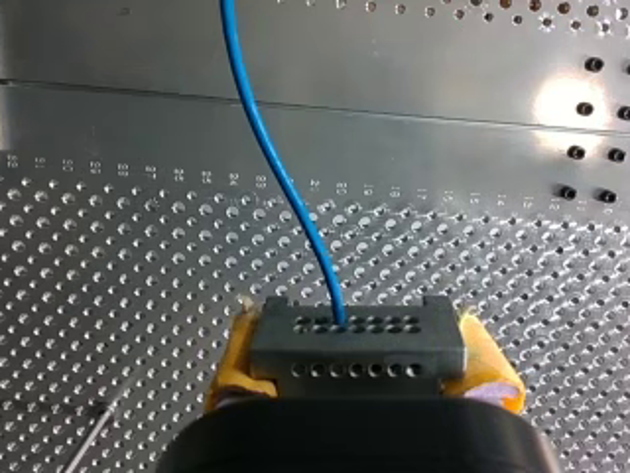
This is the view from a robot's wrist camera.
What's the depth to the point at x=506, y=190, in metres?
Estimated at 0.434 meters.
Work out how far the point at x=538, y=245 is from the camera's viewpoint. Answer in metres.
The depth is 0.445 meters.
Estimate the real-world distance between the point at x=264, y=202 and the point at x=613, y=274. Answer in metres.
0.274 meters
